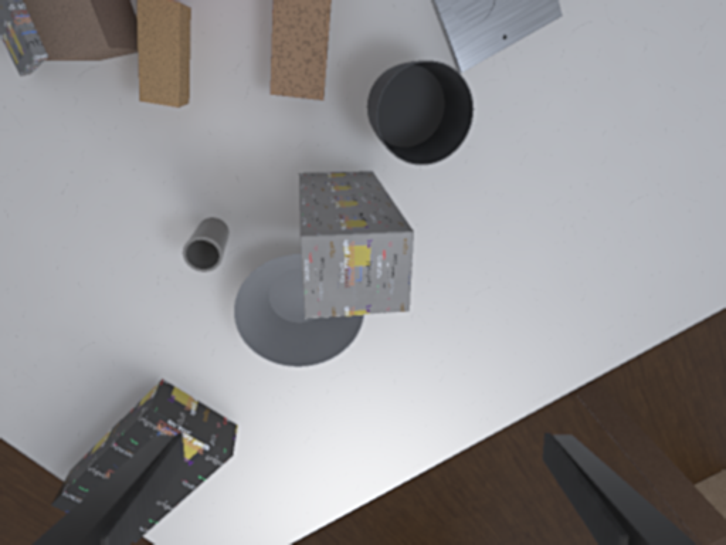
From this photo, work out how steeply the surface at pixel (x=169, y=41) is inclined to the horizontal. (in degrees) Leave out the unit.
0
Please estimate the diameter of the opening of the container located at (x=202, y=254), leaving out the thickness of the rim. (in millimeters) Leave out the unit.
35
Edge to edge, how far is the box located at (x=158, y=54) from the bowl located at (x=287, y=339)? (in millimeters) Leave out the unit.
183
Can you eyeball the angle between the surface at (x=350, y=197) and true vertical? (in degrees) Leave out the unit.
0
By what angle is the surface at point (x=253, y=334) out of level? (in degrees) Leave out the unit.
53
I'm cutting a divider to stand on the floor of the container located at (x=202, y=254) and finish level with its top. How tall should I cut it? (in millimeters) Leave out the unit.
70
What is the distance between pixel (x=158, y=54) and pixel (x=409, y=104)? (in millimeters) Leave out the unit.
262
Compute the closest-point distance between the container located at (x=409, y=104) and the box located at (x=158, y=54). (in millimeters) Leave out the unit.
188
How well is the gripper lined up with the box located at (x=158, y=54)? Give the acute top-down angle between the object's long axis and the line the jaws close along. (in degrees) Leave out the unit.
80
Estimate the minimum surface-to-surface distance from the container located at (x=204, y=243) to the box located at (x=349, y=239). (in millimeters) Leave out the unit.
86
